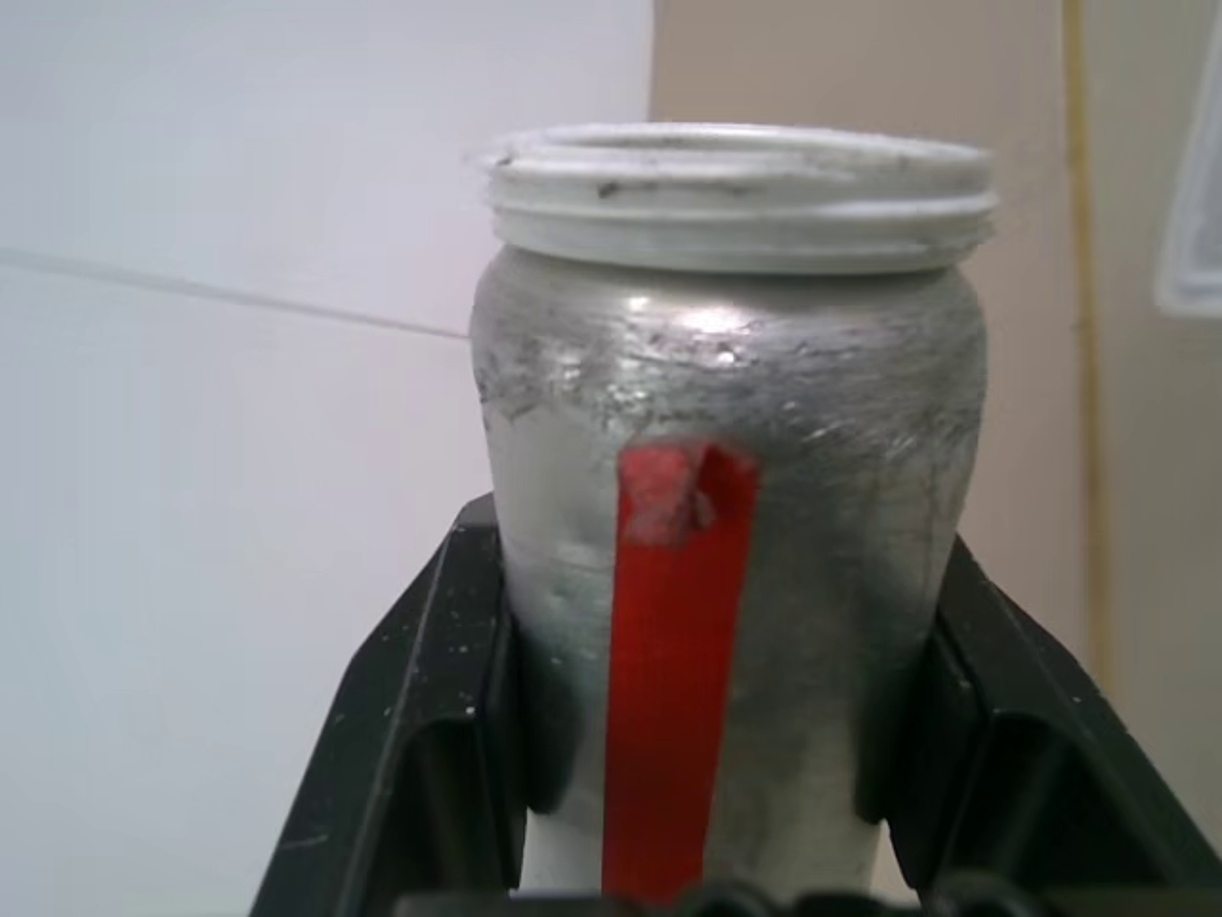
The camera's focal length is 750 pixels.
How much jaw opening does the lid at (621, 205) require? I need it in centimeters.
Maybe 1.0 centimeters.
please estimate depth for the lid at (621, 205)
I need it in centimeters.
The lid at (621, 205) sits about 5.3 centimeters away.
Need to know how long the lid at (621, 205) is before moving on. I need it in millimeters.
Best guess, 39 millimeters.
